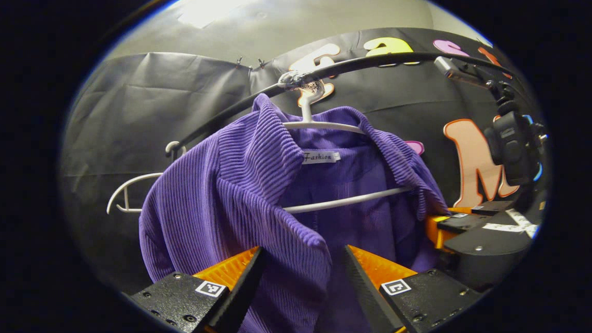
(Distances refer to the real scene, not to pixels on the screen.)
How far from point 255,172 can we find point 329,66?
16.1 cm

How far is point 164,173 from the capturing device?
0.406 ft

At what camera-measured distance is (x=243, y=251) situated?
0.404ft

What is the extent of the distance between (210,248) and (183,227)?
34mm

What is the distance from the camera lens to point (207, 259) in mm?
114

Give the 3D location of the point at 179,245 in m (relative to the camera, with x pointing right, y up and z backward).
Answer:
(-0.112, -0.083, -0.110)

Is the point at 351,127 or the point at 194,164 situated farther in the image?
the point at 351,127

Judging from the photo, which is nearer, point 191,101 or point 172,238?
point 172,238

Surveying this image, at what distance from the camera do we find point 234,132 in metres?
0.14

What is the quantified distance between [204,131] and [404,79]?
0.58 metres

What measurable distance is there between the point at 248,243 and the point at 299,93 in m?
0.64

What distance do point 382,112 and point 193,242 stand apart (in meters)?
0.53

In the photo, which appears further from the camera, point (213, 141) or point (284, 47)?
point (284, 47)

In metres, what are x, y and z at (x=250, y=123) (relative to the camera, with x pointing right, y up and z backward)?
(-0.042, 0.045, -0.145)

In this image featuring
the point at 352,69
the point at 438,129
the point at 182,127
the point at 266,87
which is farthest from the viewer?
the point at 266,87

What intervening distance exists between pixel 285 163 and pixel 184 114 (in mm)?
615

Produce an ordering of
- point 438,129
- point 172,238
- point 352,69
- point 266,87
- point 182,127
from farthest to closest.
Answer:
point 266,87 > point 182,127 > point 438,129 > point 352,69 > point 172,238

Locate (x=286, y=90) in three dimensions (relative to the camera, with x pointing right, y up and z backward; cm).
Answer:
(-1.2, 10.7, -18.4)

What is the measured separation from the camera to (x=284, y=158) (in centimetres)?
10.4

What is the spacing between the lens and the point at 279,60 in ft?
2.38

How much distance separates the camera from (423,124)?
343 mm

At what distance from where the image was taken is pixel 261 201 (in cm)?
11.0

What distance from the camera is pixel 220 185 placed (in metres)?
0.12
